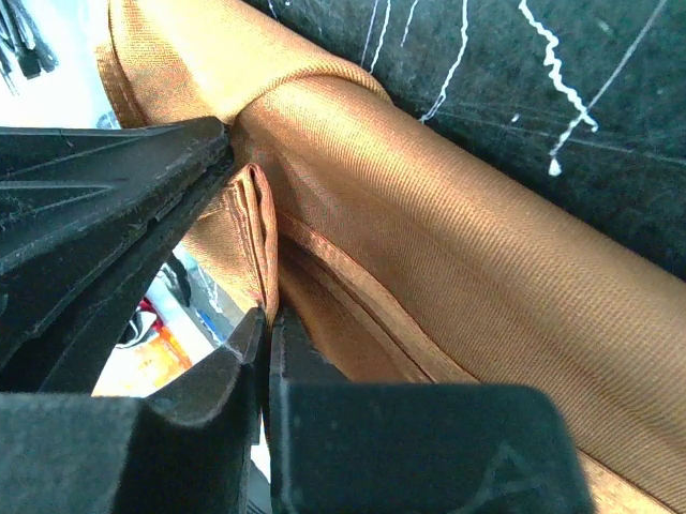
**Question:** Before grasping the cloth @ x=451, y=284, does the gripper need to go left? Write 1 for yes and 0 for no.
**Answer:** 0

